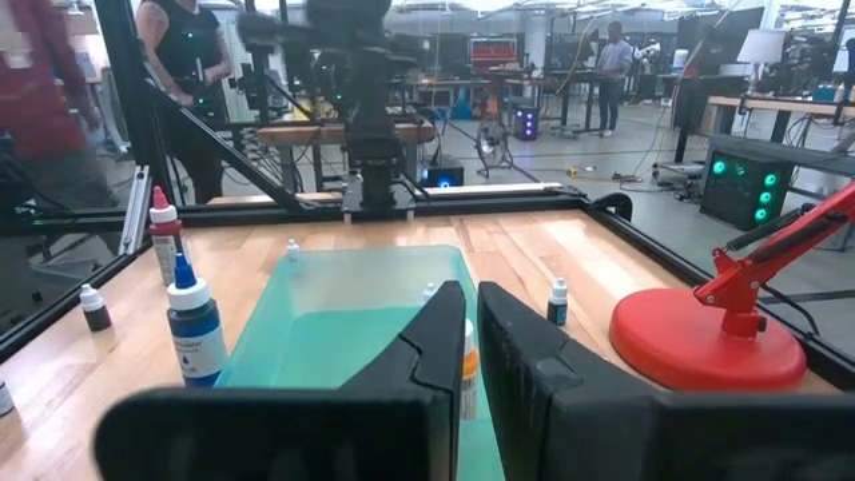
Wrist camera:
Q: Turn the image a quarter turn counterclockwise. Which of the red-capped bottle at (167, 227) or the red lamp would then be further right?
A: The red lamp
Q: Should a gripper that must stay clear of the red lamp avoid moving right from the tall blue bottle at (194, 314), as seen by the camera?
A: Yes
Q: Would packing the red lamp away shrink the tally of items right of the gripper in the camera's view?
A: Yes
Q: In a y-up frame laid over the photo, is the y component of the offset vector from the red-capped bottle at (167, 227) toward the tall blue bottle at (194, 314) positive or negative?
A: Negative
Q: Would pushing the tall blue bottle at (194, 314) toward the gripper mean moving it leftward in the camera's view?
A: No
